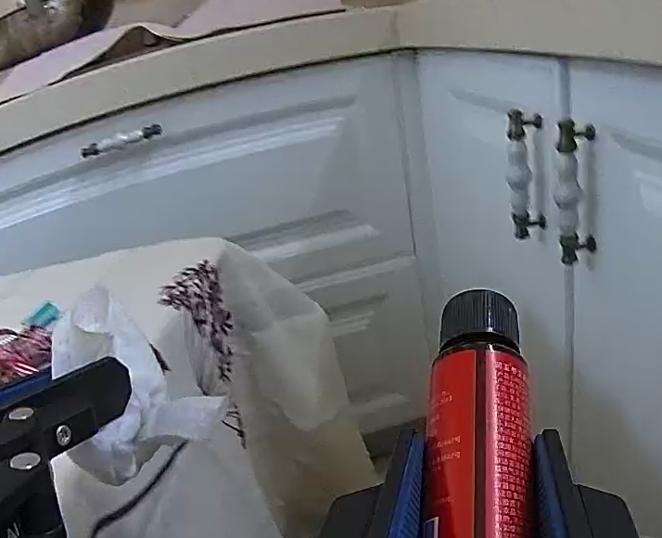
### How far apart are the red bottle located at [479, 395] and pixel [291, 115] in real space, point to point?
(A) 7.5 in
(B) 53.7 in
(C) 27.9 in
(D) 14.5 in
C

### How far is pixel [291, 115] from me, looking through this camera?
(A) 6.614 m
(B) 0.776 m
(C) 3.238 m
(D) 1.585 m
B

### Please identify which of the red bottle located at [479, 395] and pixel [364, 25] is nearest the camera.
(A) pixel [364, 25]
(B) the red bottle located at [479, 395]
B

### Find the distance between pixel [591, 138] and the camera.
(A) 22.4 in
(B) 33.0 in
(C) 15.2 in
C

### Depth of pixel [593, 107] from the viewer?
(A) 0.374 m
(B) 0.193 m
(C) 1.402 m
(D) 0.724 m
A

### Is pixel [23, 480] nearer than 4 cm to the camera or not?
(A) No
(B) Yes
A

